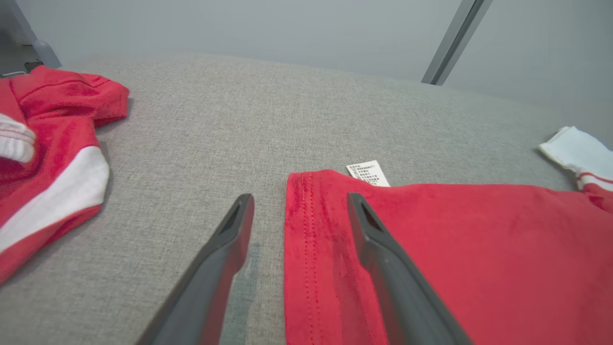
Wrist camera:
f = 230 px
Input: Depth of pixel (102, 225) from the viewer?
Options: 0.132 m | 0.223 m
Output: 0.132 m
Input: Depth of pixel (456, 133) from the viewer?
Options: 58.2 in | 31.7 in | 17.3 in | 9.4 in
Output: 9.4 in
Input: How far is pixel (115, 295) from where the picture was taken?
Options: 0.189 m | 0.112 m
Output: 0.112 m
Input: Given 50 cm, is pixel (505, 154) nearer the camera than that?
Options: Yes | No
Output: Yes
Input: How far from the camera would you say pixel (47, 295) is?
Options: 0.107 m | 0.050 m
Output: 0.107 m
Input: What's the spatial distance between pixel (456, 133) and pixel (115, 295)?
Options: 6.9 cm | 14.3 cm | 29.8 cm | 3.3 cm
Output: 29.8 cm
